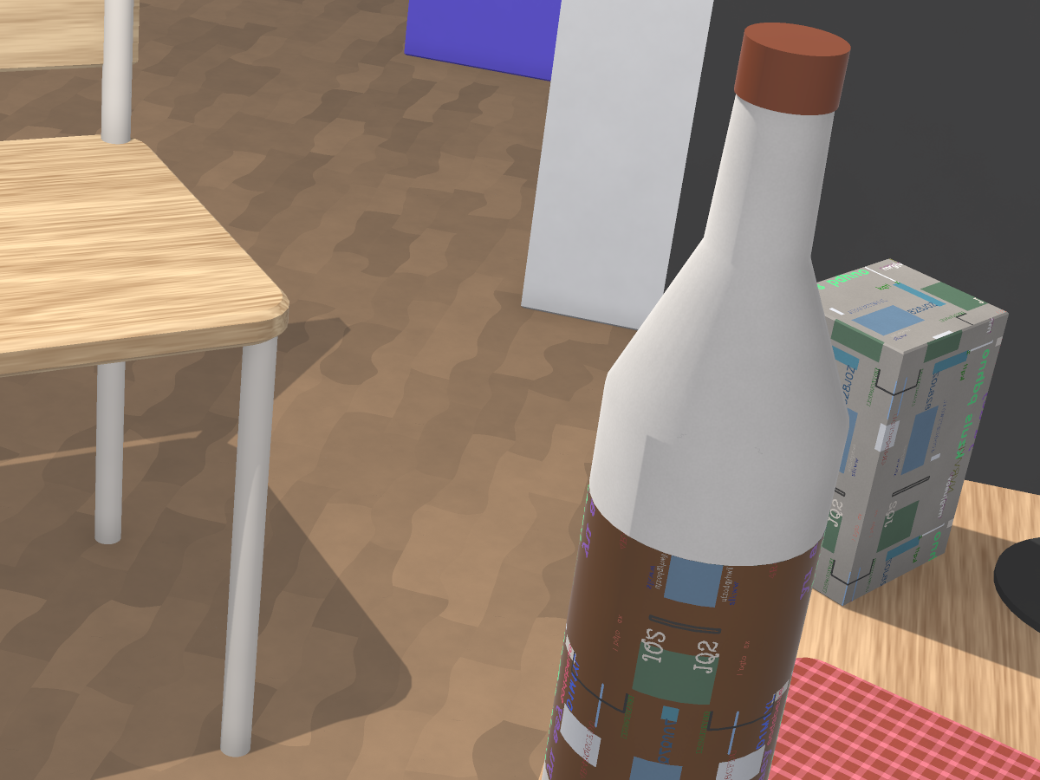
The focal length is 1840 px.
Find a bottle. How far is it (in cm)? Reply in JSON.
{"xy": [714, 463], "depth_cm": 53.5}
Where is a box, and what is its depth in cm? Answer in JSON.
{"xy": [901, 419], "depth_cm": 78.0}
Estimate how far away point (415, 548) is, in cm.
205.9
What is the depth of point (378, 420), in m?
2.31
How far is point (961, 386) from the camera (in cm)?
80.6
